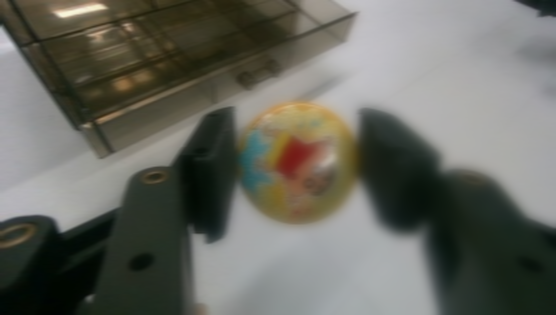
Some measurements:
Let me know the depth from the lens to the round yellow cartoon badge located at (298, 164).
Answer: 94 mm
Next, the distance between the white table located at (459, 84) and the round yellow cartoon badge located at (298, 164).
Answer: 296 mm
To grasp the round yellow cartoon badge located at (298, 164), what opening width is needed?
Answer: 41 mm
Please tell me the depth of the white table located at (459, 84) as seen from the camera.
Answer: 306 mm
